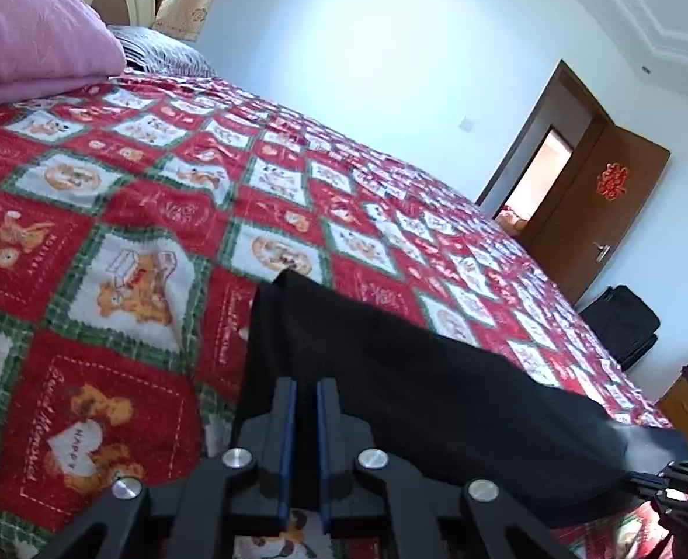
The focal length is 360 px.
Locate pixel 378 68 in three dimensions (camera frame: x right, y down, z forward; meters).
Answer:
(0.268, -1.428, 2.114)

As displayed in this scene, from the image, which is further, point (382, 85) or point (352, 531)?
point (382, 85)

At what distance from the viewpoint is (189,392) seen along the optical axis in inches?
6.21

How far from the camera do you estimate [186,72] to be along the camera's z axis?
1009 mm

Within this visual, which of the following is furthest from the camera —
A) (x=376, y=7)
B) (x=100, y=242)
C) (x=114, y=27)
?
(x=376, y=7)

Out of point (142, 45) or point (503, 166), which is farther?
point (503, 166)

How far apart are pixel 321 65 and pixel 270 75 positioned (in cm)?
34.2

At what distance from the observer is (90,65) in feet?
1.300

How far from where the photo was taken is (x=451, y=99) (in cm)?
228.2

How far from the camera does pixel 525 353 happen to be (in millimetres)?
443

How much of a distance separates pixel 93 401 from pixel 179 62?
122.1 centimetres

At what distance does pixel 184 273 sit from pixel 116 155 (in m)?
0.191

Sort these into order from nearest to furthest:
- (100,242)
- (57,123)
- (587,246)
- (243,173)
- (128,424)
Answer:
(128,424), (100,242), (57,123), (243,173), (587,246)

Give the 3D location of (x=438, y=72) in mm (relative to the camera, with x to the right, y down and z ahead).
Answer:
(703, -1457, 2167)

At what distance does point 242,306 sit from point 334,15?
7.879 feet

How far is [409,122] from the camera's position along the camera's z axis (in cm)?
234.9

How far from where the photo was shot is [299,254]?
0.999 ft

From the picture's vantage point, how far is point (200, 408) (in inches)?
5.91

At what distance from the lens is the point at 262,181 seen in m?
0.429

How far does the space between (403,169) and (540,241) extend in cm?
221.1

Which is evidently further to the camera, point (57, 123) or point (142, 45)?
point (142, 45)

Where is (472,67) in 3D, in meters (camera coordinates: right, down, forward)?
(0.972, -1.537, 2.154)

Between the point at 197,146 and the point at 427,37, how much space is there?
2328 mm
